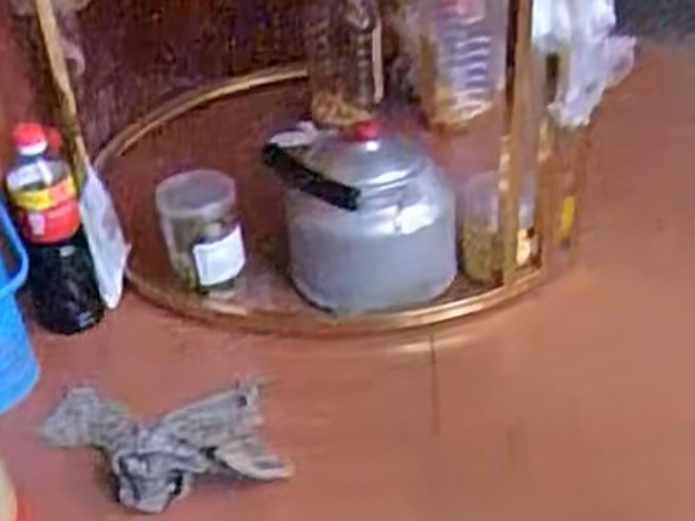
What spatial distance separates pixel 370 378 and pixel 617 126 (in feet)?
1.300

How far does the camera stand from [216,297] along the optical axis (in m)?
1.340

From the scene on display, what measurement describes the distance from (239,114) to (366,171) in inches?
23.81

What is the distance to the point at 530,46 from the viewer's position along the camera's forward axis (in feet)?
3.846

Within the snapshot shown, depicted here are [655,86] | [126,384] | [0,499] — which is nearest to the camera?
[0,499]

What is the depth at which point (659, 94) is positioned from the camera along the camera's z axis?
3.988ft

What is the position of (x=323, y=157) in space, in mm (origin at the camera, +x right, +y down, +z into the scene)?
(-29, -122, 1308)

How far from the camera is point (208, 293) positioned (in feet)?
4.375

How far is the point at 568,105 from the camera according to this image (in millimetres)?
1196

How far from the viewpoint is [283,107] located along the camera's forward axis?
1.841 meters

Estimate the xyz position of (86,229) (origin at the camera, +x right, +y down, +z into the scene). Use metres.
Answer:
(-0.301, -0.036, 1.245)

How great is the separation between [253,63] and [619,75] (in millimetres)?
714

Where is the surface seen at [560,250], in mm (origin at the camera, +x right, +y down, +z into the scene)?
(253, -12, 1305)

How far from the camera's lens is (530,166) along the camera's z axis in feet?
4.149

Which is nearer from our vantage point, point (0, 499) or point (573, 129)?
point (0, 499)

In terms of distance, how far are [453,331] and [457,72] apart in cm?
50.8

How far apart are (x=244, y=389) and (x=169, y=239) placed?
21.3 centimetres

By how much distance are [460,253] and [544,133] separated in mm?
169

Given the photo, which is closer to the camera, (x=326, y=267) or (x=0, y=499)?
(x=0, y=499)

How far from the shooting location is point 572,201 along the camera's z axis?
1287mm

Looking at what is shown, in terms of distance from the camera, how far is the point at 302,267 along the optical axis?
1.293 metres

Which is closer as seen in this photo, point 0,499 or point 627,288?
point 0,499

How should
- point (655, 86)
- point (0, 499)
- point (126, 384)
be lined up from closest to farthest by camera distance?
point (0, 499), point (655, 86), point (126, 384)
